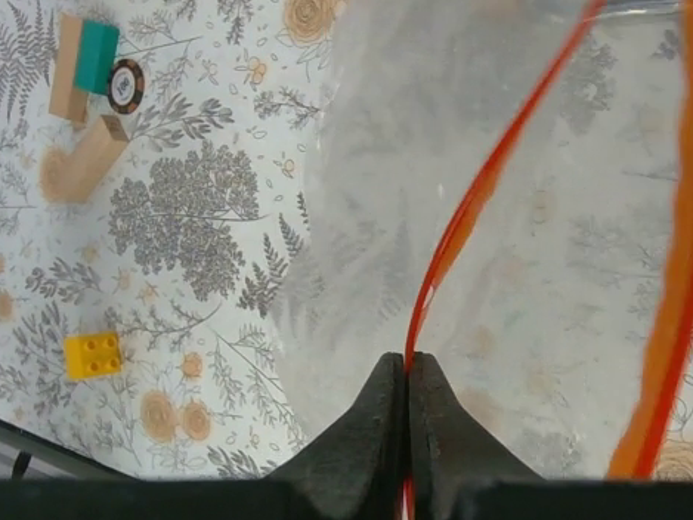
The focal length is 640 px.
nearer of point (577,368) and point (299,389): point (577,368)
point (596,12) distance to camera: 290 mm
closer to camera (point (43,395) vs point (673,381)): point (673,381)
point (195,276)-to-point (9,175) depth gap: 136 mm
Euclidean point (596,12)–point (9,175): 508 mm
